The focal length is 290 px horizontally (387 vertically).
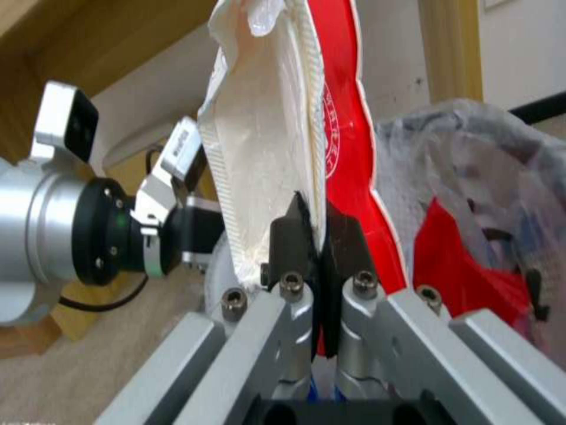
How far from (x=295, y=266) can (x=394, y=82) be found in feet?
3.185

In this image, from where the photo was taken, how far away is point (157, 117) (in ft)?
3.987

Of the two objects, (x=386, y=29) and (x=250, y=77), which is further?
(x=386, y=29)

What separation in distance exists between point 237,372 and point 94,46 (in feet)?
4.154

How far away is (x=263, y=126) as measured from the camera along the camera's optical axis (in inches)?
5.76

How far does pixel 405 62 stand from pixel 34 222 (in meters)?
0.974

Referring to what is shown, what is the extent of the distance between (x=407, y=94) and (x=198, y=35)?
74.8 centimetres

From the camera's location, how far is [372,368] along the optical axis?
92 millimetres

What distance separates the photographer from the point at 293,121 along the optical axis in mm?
130

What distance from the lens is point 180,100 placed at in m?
1.157

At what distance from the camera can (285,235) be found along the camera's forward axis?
113 mm

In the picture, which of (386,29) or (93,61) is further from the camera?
(93,61)

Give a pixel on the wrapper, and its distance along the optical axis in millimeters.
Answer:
[277,142], 145 millimeters

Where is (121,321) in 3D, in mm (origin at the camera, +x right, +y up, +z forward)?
(-615, -304, 1081)

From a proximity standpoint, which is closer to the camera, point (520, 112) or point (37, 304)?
point (37, 304)

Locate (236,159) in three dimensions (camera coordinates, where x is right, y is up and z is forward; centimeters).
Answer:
(-2.5, 2.2, 15.1)

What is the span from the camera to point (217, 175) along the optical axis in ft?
0.497

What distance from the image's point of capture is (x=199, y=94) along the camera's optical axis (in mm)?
1122
